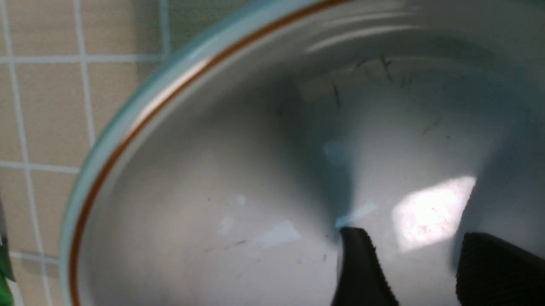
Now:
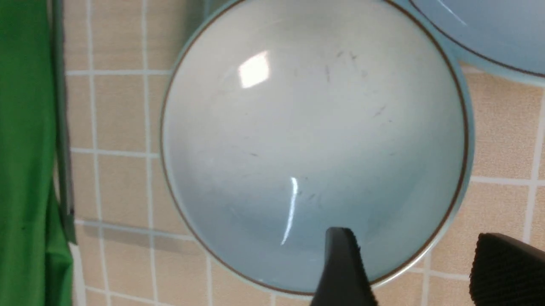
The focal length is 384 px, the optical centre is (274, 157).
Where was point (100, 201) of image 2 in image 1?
[38, 230]
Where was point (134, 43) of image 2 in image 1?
[65, 18]
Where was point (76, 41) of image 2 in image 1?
out of view
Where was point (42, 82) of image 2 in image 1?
out of view
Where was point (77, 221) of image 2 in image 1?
[13, 253]
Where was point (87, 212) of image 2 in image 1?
[24, 243]
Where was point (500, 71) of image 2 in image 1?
out of view
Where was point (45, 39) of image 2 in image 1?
out of view
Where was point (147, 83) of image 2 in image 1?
[86, 73]
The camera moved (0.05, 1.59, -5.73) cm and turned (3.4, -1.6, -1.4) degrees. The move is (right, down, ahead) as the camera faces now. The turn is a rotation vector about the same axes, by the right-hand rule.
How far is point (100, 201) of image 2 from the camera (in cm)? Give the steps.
Same point in image 1: (38, 230)
Lens distortion: small
Corrected for the turn = (38, 230) rotated by (-3.4, 1.6, 1.4) degrees = (48, 247)
Disparity in x = 48 - 100 = -52 px
Pixels from centre = 48 - 274 = -226 px
Depth = (focal length * move right - pixels from centre * move ahead) / disparity = (384 * 0.05 - (-226) * (-5.73)) / (-52) = (19.2 - 1294.98) / (-52) = -1275.78 / (-52) = 24.5 cm
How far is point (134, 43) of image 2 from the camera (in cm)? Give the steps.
Same point in image 1: (65, 18)
Lens distortion: small
Corrected for the turn = (65, 18) rotated by (-3.4, 1.6, 1.4) degrees = (86, 40)
Disparity in x = 86 - 134 = -48 px
Pixels from centre = 86 - 274 = -188 px
Depth = (focal length * move right - pixels from centre * move ahead) / disparity = (384 * 0.05 - (-188) * (-5.73)) / (-48) = (19.2 - 1077.24) / (-48) = -1058.04 / (-48) = 22.0 cm
